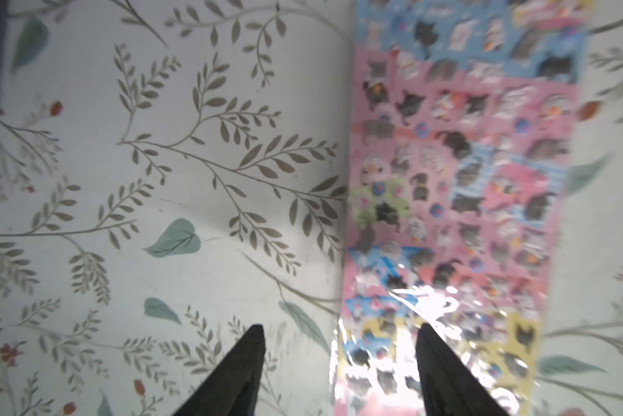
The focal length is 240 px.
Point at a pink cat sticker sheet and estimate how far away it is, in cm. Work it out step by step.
Pixel: (469, 55)
Opposite edges: (349, 194), (560, 205)
Size in pixels = √((560 - 349)² + (205 - 194)²) = 211 px
Actual size ≈ 9.5 cm
Distance = focal length × actual size / size in pixels = 240 × 9.5 / 211 = 10.8 cm
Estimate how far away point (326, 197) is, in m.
0.12
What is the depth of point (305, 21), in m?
0.11
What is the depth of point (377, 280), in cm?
11.9
